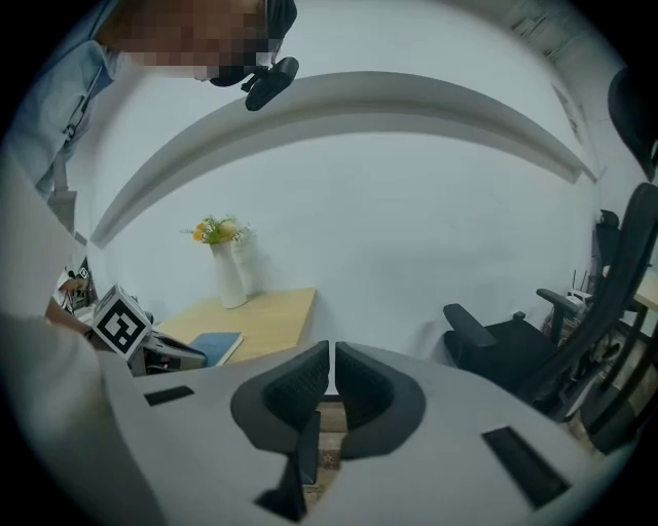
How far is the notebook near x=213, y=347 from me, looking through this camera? 27.2 cm
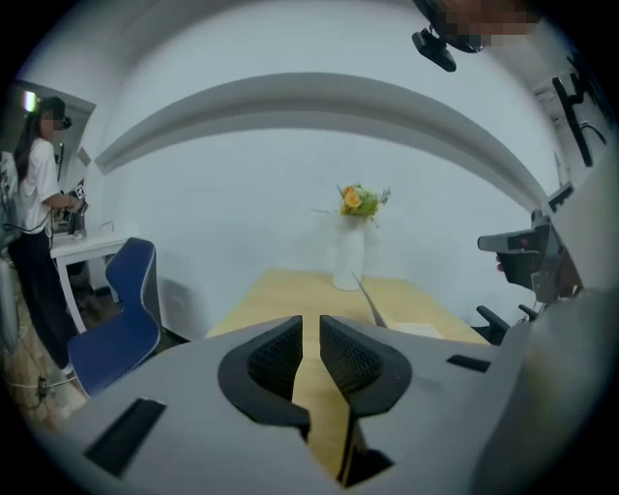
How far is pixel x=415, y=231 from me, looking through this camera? 54.8 cm
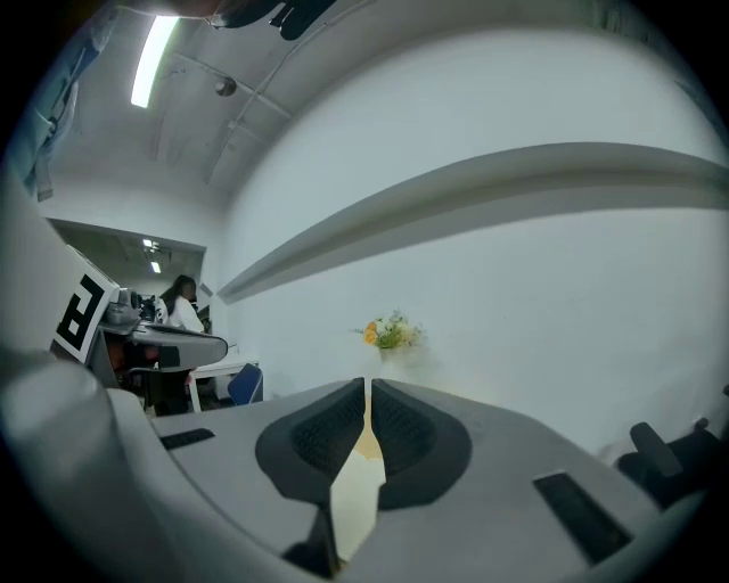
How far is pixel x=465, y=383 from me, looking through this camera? 49.8 cm
